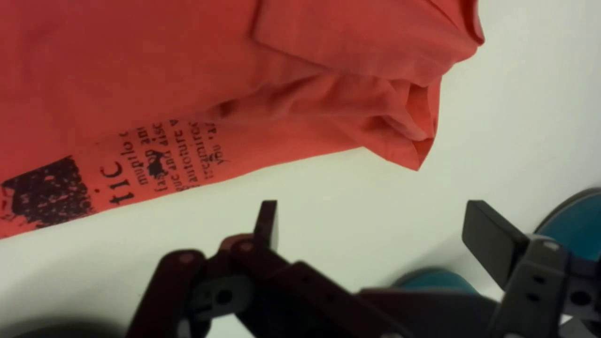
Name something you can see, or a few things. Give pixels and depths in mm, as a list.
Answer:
- orange cloth (188, 70): 156 mm

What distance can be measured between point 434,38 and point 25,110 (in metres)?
0.201

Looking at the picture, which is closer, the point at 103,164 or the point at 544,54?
the point at 103,164

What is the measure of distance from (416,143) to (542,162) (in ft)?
0.509

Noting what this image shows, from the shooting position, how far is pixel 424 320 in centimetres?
8.6

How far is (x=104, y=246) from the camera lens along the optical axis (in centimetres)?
21.1

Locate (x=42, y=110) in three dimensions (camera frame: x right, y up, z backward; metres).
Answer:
(-0.106, 0.024, -0.140)

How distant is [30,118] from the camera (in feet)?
0.460

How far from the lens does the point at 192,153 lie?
0.185 metres

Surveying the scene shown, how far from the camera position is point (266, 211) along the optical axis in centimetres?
14.3

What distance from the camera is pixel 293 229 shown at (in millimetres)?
252

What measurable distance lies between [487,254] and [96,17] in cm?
18.2

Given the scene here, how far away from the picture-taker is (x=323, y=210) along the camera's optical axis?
25.3 centimetres

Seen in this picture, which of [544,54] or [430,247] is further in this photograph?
[430,247]

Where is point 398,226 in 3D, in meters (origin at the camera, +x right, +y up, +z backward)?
(0.080, -0.047, -0.289)

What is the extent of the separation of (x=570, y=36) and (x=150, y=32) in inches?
10.99

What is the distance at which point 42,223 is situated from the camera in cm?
18.1

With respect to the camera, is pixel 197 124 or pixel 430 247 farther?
pixel 430 247
